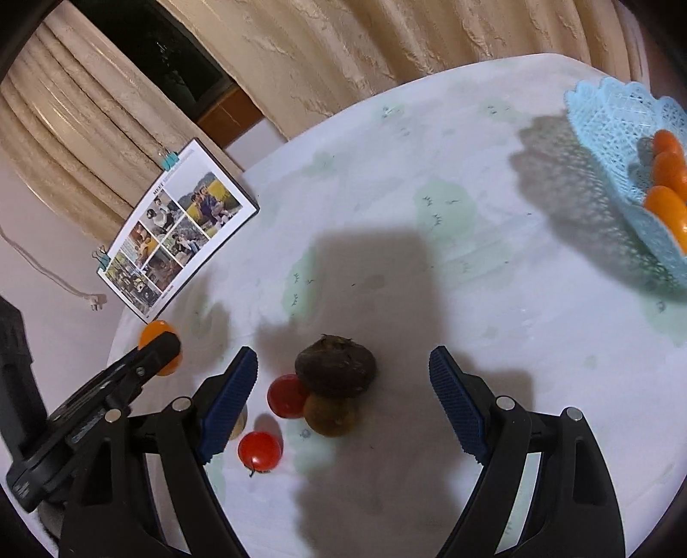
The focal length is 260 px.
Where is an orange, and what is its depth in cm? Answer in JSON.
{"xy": [158, 326], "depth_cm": 15.8}
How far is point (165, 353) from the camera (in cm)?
14.2
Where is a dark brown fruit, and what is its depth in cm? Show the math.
Location: (335, 367)
Edges: (302, 351), (369, 385)
Apparent span = sqrt((369 - 302)^2 + (385 - 351)^2) = 75 px
Real span ≈ 3.9 cm
Depth = focal length * real span / apparent span = 260 * 3.9 / 75 = 13.5 cm
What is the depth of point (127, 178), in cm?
51.5
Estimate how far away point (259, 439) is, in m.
0.134
